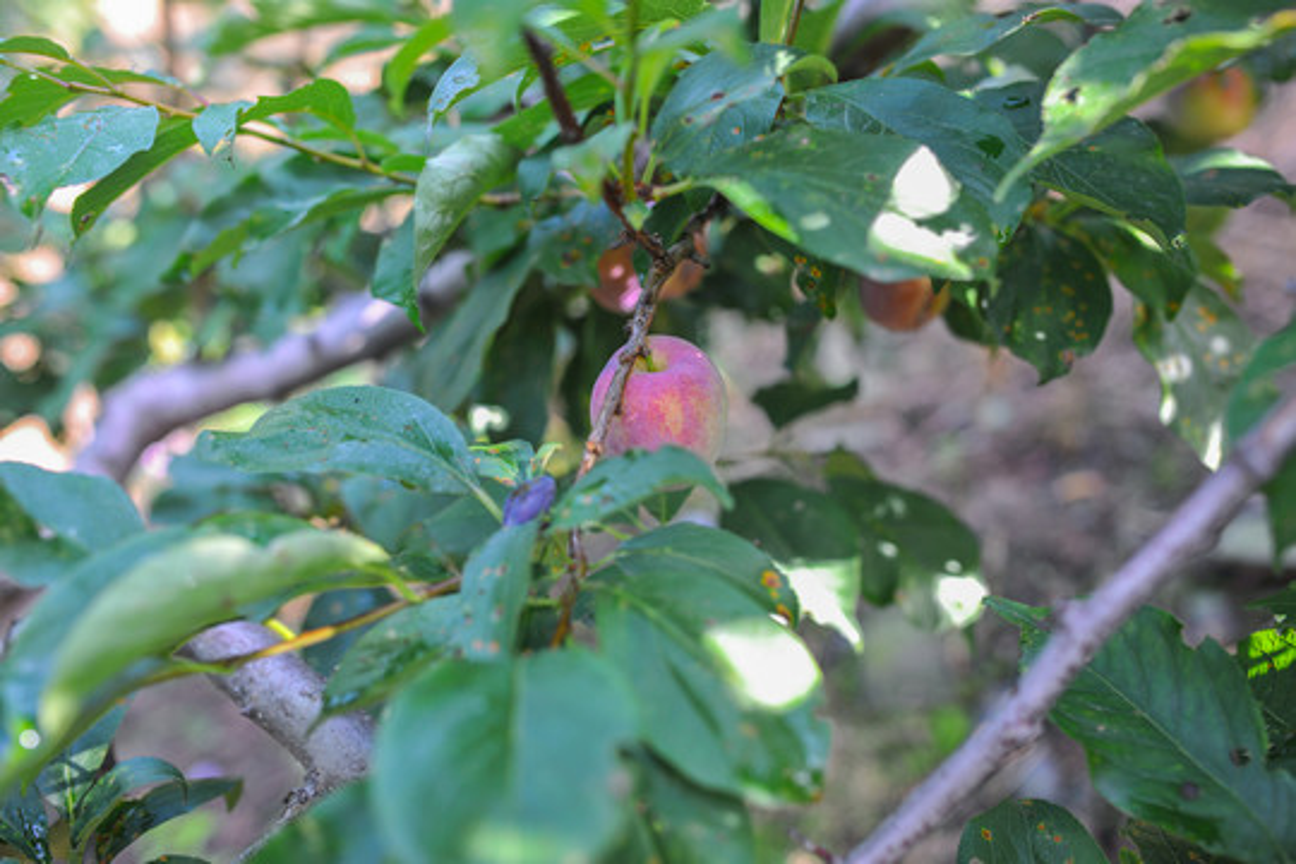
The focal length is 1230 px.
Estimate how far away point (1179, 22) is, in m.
0.36
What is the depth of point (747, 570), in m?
0.36
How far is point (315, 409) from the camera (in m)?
0.40
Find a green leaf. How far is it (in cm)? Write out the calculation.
Pixel: (186, 608)
Edge pixels: (42, 697), (361, 538)
Apparent span = √((361 − 42)² + (697 − 538)²) = 356 px
Physical span ≈ 8.5 cm
Distance = focal length × physical span / apparent span = 1230 × 8.5 / 356 = 29.4 cm
